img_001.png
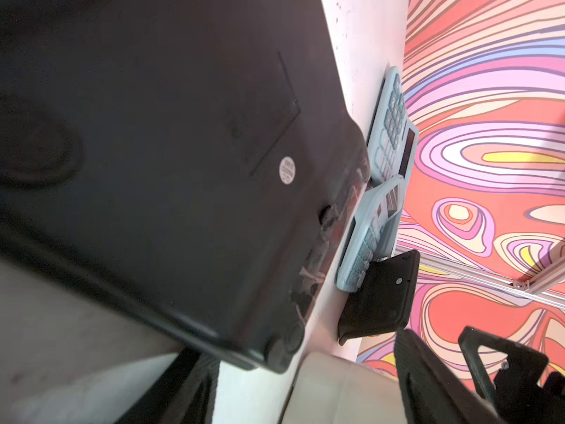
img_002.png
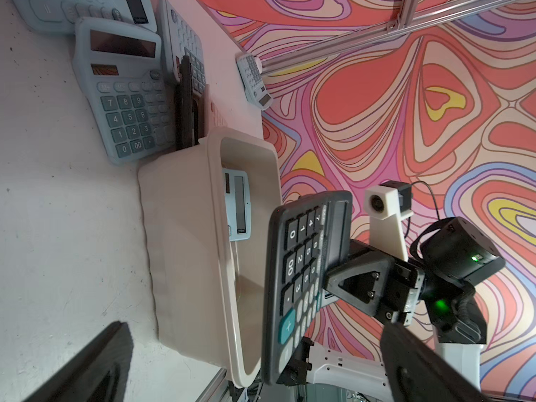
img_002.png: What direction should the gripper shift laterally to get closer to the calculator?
left
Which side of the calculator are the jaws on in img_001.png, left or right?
left
